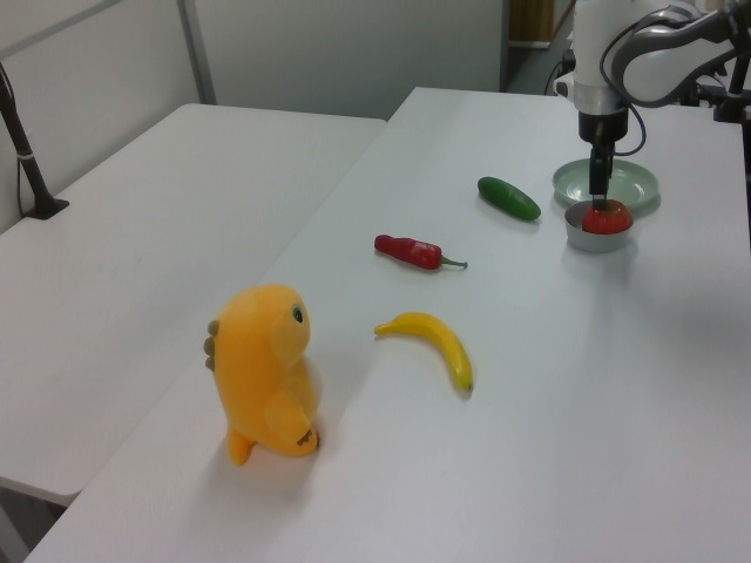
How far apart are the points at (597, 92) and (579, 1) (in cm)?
13.2
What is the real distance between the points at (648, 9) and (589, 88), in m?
0.13
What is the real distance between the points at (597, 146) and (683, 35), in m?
0.25
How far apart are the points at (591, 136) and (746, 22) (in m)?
0.30
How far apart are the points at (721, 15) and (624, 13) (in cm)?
15.3
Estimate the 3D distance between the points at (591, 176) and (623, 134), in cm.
8.1
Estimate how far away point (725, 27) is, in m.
0.87
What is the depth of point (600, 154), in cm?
113.7
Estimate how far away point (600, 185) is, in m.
1.15
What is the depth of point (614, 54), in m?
1.02
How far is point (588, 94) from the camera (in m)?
1.07
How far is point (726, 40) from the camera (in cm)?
87.4
